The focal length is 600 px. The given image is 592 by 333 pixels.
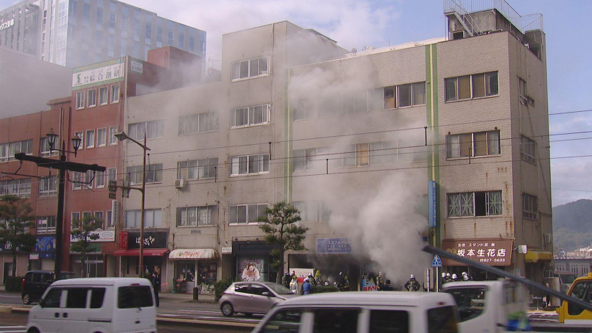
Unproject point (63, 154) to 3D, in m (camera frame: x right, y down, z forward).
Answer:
(-8.66, -0.44, 22.37)

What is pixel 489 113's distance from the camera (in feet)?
99.6

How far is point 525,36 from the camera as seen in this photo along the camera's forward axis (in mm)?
36043

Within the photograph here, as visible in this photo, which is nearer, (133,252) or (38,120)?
(133,252)

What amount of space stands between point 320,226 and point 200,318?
14781 mm

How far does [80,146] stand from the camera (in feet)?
156

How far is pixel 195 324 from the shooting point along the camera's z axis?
18.0 meters

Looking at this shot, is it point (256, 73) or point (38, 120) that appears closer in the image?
point (256, 73)

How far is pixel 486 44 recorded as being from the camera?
30683mm

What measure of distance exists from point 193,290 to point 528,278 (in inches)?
717

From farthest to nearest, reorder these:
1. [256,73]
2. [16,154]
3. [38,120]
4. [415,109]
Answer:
[38,120] → [256,73] → [415,109] → [16,154]

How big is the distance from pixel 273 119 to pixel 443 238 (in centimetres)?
1326

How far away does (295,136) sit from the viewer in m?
36.5

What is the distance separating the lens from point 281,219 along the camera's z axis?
106 feet

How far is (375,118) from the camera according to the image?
33.6 meters

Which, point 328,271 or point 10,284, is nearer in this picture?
point 328,271

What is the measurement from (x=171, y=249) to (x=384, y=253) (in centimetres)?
1680

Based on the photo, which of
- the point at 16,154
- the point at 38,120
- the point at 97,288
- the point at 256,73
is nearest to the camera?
the point at 97,288

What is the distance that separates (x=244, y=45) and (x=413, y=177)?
15299mm

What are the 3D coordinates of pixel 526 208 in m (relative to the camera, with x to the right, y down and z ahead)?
(12.08, 2.23, 31.22)

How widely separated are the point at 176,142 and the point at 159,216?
17.9 feet

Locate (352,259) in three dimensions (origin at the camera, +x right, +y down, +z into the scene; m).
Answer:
(3.15, 5.19, 33.38)

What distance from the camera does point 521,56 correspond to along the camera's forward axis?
104ft
